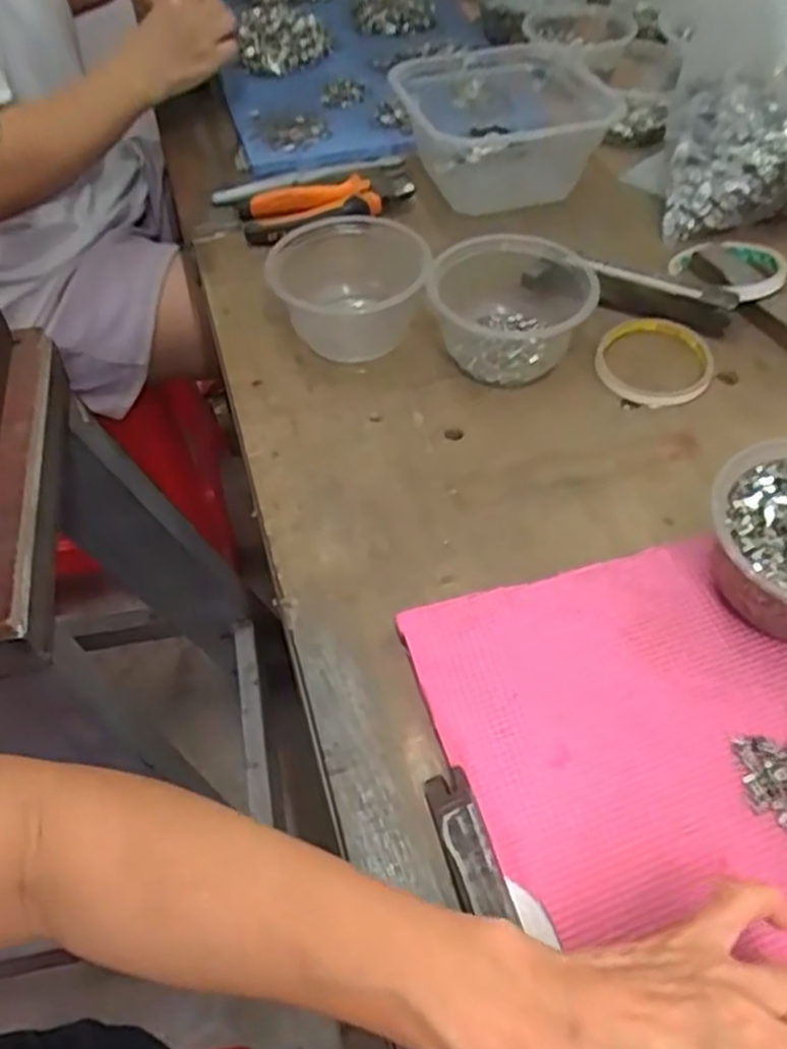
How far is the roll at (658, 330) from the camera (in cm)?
58.9
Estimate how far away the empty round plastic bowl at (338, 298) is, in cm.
60.4
